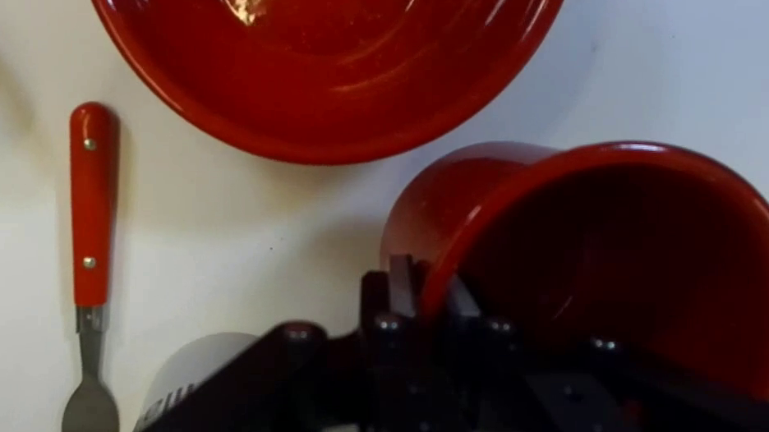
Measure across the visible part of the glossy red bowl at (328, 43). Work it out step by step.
Real size ≈ 13.5 cm
Opposite edges: (120, 49), (535, 49)
Size in the image = 535 - 120 = 415 px
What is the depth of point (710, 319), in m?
0.163
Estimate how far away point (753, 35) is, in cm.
26.1
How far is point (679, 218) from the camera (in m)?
0.165
